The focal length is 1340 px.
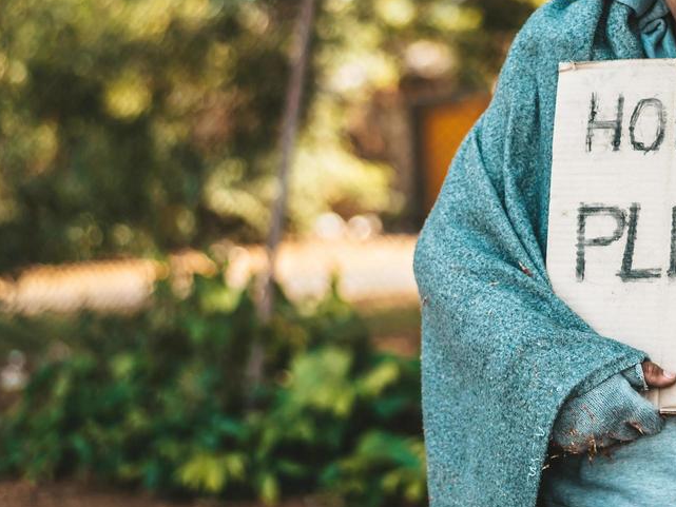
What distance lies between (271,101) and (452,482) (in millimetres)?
4565

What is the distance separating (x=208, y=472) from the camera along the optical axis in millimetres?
5101

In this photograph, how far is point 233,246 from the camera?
274 inches

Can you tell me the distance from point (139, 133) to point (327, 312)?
4.51 ft

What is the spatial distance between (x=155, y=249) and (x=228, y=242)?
0.79 metres

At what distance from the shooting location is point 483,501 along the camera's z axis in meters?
1.70

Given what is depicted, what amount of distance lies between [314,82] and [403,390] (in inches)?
280

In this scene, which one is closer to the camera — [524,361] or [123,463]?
[524,361]

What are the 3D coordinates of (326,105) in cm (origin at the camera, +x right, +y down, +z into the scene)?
(-13, -169, 1538)

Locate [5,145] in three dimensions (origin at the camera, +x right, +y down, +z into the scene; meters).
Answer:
(-1.51, -0.50, 6.34)

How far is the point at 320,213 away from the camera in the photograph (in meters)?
17.0

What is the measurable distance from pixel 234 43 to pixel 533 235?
433 cm

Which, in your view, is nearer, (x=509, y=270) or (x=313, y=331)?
(x=509, y=270)

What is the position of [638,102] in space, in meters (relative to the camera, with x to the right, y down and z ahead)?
(0.38, -0.19, 1.68)

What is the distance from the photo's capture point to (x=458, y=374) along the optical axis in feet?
5.71

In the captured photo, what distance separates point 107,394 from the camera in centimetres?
566

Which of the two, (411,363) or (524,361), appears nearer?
(524,361)

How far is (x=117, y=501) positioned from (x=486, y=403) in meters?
3.87

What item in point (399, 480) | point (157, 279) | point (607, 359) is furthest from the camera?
point (157, 279)

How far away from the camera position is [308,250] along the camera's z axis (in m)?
16.7

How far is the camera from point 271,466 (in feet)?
16.9

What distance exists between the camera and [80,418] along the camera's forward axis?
18.9 ft

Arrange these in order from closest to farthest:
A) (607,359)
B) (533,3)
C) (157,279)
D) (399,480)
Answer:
(607,359)
(399,480)
(157,279)
(533,3)
